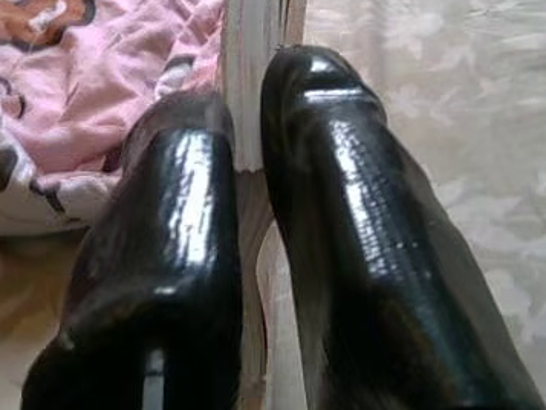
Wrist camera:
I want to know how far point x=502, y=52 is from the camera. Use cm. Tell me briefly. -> Relative to the camera, point x=502, y=52 sits at a depth of 42.9 cm.
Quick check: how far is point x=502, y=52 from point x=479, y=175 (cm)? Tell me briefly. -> The distance separating point x=502, y=52 and point x=479, y=175 is roughly 11.9 cm.
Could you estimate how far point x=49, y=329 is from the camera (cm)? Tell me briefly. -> From the lens, point x=49, y=329 is about 32.8 cm away.
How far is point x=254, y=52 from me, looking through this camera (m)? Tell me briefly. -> From where the picture was taken, point x=254, y=52 is about 0.094 m away.
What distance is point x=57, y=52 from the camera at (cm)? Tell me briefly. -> The distance between the lens and point x=57, y=52 is 47.3 cm.
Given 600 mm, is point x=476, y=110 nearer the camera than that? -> Yes.
